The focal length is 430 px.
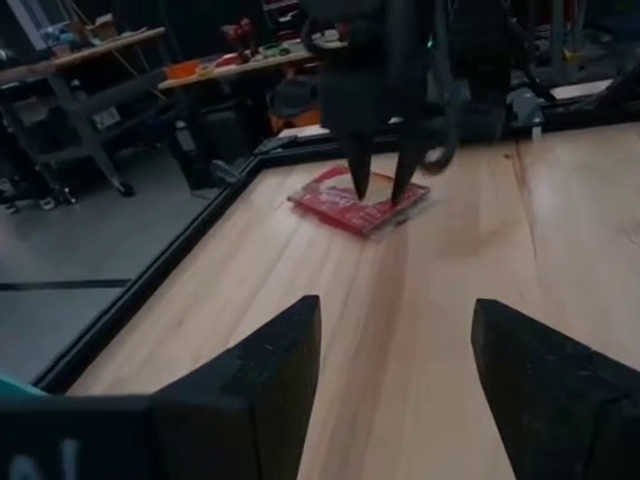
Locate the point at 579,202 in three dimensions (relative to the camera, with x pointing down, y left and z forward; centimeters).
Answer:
(-3.8, -25.7, 40.2)

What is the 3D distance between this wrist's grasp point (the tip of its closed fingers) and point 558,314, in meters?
0.245

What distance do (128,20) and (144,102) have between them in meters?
0.687

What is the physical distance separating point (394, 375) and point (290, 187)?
0.380 m

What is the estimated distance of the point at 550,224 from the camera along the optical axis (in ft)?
1.265

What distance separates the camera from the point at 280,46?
2.922 m

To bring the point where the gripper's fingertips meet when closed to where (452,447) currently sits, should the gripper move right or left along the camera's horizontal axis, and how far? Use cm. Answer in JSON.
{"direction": "right", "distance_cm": 5.5}

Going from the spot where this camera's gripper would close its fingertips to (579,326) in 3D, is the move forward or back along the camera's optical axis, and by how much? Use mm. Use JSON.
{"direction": "forward", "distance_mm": 175}

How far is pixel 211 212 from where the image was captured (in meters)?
0.593

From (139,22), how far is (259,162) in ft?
12.414

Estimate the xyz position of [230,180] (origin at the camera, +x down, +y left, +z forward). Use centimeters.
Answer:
(-8.7, 13.0, 65.1)

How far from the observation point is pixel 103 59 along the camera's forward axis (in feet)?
12.159

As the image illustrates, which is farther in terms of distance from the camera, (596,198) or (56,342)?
(56,342)

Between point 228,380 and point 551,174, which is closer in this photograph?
point 228,380

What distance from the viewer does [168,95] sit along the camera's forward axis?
3.200 m

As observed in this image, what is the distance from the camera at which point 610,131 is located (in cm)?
50.5

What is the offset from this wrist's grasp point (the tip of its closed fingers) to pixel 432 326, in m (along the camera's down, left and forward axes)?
(0.046, -0.066, 0.217)

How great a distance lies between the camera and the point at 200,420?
0.044m

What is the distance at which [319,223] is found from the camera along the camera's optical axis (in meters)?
0.512

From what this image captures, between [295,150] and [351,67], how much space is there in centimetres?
41.9

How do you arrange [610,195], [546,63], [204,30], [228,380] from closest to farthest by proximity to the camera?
[228,380]
[610,195]
[546,63]
[204,30]

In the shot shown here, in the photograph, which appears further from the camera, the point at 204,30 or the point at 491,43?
the point at 204,30

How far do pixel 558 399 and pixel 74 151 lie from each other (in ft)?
13.153

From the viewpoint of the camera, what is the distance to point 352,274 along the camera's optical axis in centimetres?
40.9

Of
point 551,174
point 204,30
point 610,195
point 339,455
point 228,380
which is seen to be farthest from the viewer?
point 204,30

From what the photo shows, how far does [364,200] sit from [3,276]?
309.9cm

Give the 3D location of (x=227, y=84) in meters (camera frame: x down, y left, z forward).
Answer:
(-1.038, 0.611, 2.966)
